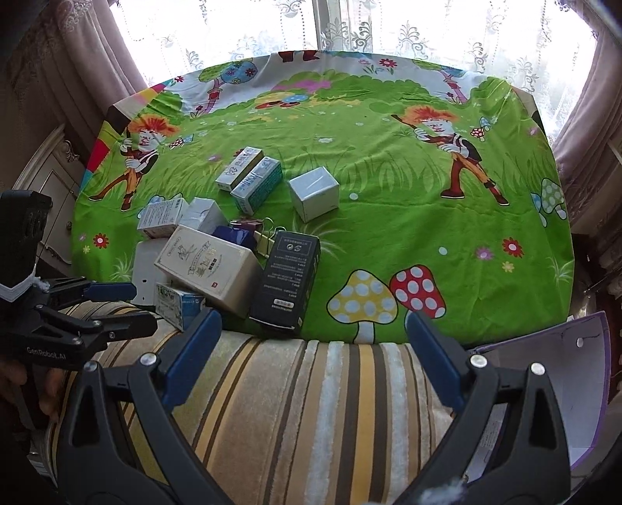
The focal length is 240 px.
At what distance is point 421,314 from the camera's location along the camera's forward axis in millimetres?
100

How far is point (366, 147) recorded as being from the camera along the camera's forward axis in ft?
1.074

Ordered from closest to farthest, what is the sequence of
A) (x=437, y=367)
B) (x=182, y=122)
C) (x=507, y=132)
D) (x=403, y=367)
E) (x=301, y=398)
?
(x=437, y=367) → (x=301, y=398) → (x=403, y=367) → (x=507, y=132) → (x=182, y=122)

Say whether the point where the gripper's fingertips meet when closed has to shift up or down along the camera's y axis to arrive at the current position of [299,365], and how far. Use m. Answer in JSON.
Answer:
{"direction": "down", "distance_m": 0.047}

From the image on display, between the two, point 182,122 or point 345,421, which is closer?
point 345,421

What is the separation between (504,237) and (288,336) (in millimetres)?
274

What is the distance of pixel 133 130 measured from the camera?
0.375 metres

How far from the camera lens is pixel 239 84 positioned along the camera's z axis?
498 mm

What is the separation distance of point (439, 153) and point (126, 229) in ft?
1.655

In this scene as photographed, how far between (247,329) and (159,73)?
85.3 cm

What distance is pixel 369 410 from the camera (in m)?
0.113

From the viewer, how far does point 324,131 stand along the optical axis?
0.359 metres

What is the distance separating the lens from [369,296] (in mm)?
215

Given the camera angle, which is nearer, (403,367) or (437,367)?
(437,367)

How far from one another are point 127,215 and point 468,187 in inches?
20.72

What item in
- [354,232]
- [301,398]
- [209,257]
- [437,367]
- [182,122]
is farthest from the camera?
[182,122]

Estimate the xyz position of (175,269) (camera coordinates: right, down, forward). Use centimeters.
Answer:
(-12.8, 2.5, 19.3)

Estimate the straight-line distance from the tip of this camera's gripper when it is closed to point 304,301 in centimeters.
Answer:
6.6

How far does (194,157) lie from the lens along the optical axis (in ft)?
1.199

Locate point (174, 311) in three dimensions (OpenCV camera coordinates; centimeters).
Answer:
(-12.1, 6.0, 17.4)

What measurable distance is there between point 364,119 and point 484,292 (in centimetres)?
33.2

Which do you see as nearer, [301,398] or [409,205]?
[301,398]

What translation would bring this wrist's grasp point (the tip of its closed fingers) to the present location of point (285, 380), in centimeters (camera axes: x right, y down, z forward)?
(-1.9, 5.1, 0.3)

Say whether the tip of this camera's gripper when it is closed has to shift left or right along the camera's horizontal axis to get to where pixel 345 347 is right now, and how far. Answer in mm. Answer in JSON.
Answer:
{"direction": "right", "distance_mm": 23}

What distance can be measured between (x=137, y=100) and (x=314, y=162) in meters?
0.492

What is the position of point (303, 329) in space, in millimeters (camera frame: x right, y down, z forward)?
(-10, 80, 207)

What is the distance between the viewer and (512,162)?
26.9 cm
